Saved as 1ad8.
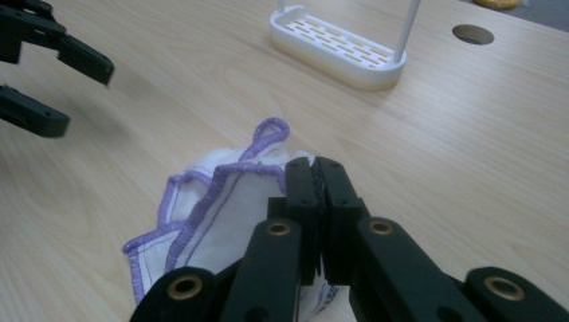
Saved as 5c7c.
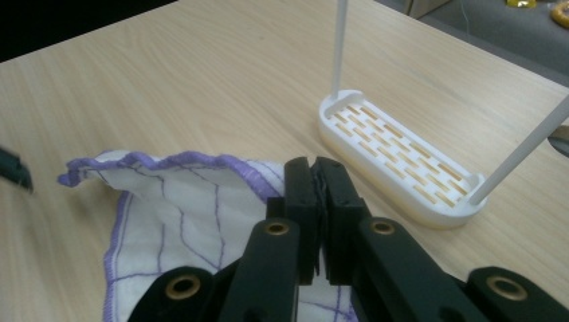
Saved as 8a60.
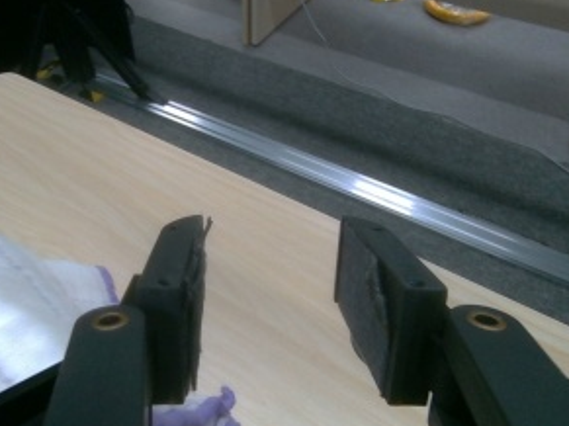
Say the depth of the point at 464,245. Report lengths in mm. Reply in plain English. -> Looks like 1173 millimetres.
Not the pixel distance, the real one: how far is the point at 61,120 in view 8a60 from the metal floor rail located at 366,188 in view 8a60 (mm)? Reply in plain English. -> The distance is about 927 millimetres.
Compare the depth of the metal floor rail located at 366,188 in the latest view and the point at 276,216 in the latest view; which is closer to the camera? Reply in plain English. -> The point at 276,216 in the latest view is closer to the camera.
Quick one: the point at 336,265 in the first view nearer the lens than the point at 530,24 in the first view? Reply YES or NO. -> YES
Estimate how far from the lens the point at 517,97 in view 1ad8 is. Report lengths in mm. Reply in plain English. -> 291 millimetres, roughly.
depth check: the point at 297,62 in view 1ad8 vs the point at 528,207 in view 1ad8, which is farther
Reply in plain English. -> It's the point at 297,62 in view 1ad8.
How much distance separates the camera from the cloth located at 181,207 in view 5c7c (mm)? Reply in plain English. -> Roughly 237 millimetres from the viewpoint.
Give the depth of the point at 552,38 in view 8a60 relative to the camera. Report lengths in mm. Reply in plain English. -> It's about 1806 millimetres away.
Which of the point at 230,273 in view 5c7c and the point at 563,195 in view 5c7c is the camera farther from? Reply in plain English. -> The point at 563,195 in view 5c7c is further.
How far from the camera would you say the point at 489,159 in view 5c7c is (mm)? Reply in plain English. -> 278 millimetres or so.
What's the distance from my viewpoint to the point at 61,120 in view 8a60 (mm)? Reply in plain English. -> Somewhere near 457 millimetres.
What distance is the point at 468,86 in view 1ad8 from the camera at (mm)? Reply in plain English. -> I'd estimate 302 millimetres.
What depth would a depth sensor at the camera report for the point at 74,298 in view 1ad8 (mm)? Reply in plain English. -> 178 millimetres, roughly.
